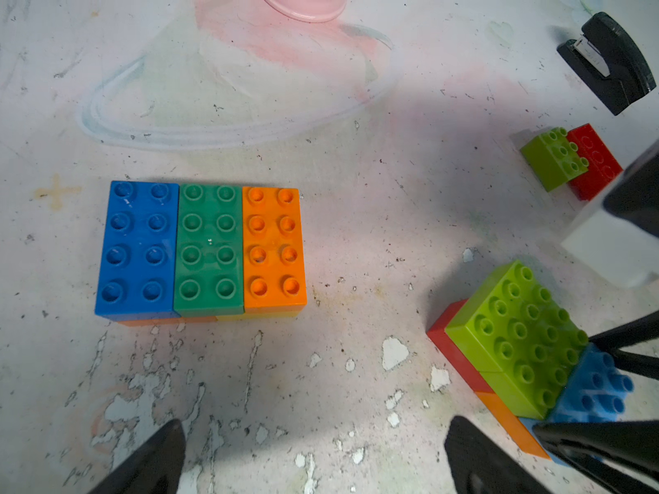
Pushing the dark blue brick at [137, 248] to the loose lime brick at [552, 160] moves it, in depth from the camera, farther
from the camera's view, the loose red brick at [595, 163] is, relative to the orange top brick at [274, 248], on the right.
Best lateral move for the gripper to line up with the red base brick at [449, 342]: right.
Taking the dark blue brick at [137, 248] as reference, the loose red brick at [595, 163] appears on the right side in the photo.
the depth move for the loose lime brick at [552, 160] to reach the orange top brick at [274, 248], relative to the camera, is closer
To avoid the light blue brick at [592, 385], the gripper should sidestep left.
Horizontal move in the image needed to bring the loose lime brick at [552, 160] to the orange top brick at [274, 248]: left.
